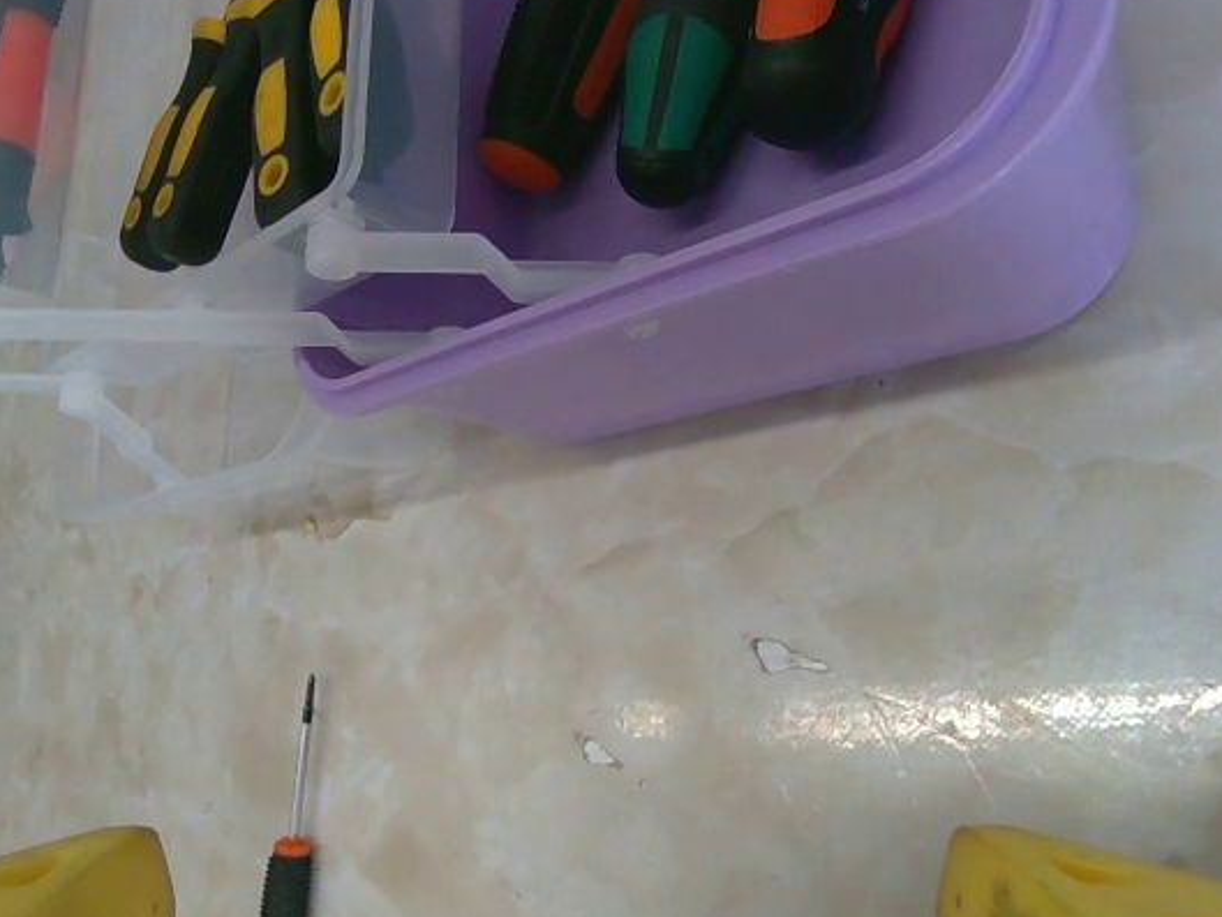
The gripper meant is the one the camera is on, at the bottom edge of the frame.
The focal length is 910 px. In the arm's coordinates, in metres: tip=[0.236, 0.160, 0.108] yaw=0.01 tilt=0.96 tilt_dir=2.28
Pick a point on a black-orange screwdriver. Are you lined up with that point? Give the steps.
Black-orange screwdriver: at (557, 75)
Going straight down, the gripper lands at: (917, 813)
Error right in the image ≈ -0.059 m
Error up in the image ≈ 0.171 m
Image right, in the arm's axes = (cos(yaw), sin(yaw)) = (cos(0.01), sin(0.01)) = (1.000, 0.010)
Image up, in the arm's axes = (-sin(yaw), cos(yaw)) = (-0.010, 1.000)
Move = error right × image right + error up × image up = -0.059 × (1.000, 0.010) + 0.171 × (-0.010, 1.000) = (-0.061, 0.170) m
New position = tip + move = (0.236, 0.160) + (-0.061, 0.170) = (0.175, 0.330) m
Length of the move = √((-0.061)² + 0.170²) = 0.181 m
Lined up (within 0.02 m)? 0.181 ≥ 0.02, so no
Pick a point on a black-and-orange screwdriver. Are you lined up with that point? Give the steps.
Black-and-orange screwdriver: at (289, 867)
Going straight down, the gripper lands at: (917, 813)
Error right in the image ≈ -0.186 m
Error up in the image ≈ -0.023 m
Image right, in the arm's axes = (cos(yaw), sin(yaw)) = (cos(0.01), sin(0.01)) = (1.000, 0.010)
Image up, in the arm's axes = (-sin(yaw), cos(yaw)) = (-0.010, 1.000)
Move = error right × image right + error up × image up = -0.186 × (1.000, 0.010) + (-0.023) × (-0.010, 1.000) = (-0.186, -0.025) m
New position = tip + move = (0.236, 0.160) + (-0.186, -0.025) = (0.050, 0.135) m
Length of the move = √((-0.186)² + (-0.025)²) = 0.188 m
Lined up (within 0.02 m)? 0.188 ≥ 0.02, so no
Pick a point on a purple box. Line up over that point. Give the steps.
Purple box: at (962, 232)
Going straight down, the gripper lands at: (917, 813)
Error right in the image ≈ 0.036 m
Error up in the image ≈ 0.074 m
Image right, in the arm's axes = (cos(yaw), sin(yaw)) = (cos(0.01), sin(0.01)) = (1.000, 0.010)
Image up, in the arm's axes = (-sin(yaw), cos(yaw)) = (-0.010, 1.000)
Move = error right × image right + error up × image up = 0.036 × (1.000, 0.010) + 0.074 × (-0.010, 1.000) = (0.035, 0.074) m
New position = tip + move = (0.236, 0.160) + (0.035, 0.074) = (0.271, 0.234) m
Length of the move = √(0.035² + 0.074²) = 0.082 m
Already lined up (within 0.02 m)? 0.082 ≥ 0.02, so no
